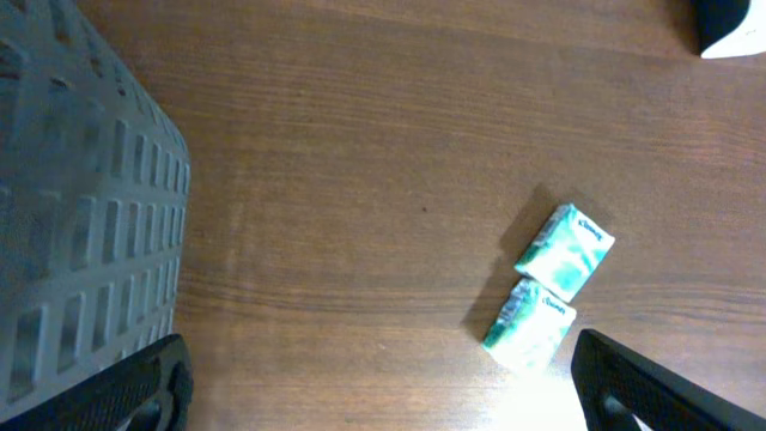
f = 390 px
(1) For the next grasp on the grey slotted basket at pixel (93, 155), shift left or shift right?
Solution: Left.
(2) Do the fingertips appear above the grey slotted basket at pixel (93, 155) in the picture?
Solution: No.
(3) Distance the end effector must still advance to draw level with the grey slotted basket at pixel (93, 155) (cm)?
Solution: Roughly 7.1 centimeters.
